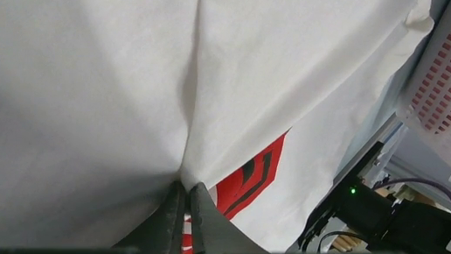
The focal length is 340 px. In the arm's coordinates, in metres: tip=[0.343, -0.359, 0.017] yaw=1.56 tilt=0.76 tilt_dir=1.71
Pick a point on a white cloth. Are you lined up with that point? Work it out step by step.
White cloth: pixel (86, 69)
Spot straight below the gripper: (183, 186)
Error right in the picture: about -0.032 m
Error up in the picture: about 0.073 m
Picture right, in the arm's axes = (cos(yaw), sin(yaw)) = (cos(1.56), sin(1.56)) = (0.011, 1.000)
Picture up, in the arm's axes = (-sin(yaw), cos(yaw)) = (-1.000, 0.011)
Move = error right * picture right + error up * picture up = -0.032 * (0.011, 1.000) + 0.073 * (-1.000, 0.011) = (-0.073, -0.031) m
New position = tip + move = (0.343, -0.359) + (-0.073, -0.031) = (0.270, -0.390) m
Length of the move = sqrt((-0.073)^2 + (-0.031)^2) = 0.079 m
Lined up (within 0.02 m)? 0.079 >= 0.02, so no
